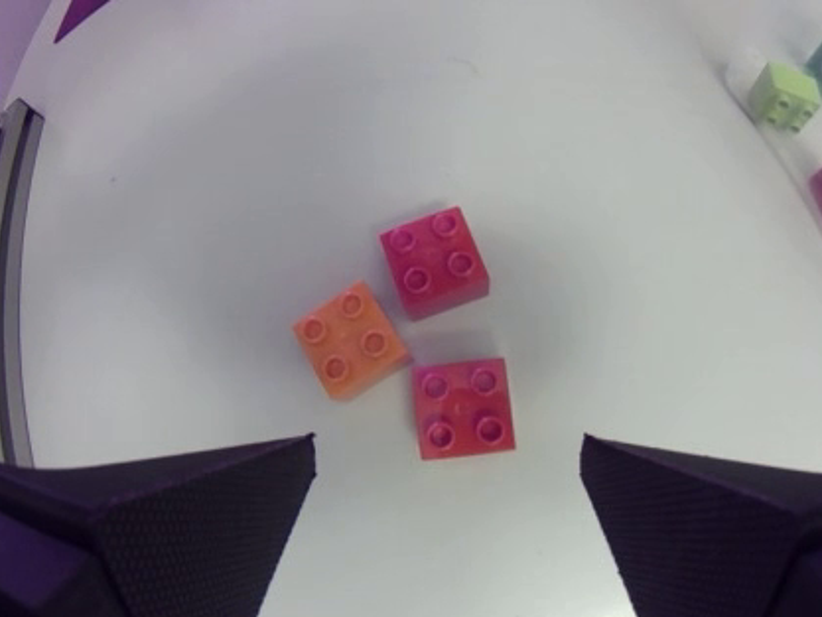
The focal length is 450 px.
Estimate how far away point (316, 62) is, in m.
0.205
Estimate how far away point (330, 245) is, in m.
0.181
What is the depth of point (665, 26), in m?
0.201
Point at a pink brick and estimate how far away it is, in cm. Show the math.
Location: (438, 269)
Endpoints: (392, 279), (476, 249)
Size in pixels = √((476 - 392)² + (279 - 249)²) = 89 px
True size ≈ 3.1 cm
Depth = focal length · true size / size in pixels = 450 · 3.1 / 89 = 15.7 cm
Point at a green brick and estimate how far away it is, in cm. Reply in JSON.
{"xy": [783, 99], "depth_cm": 15.4}
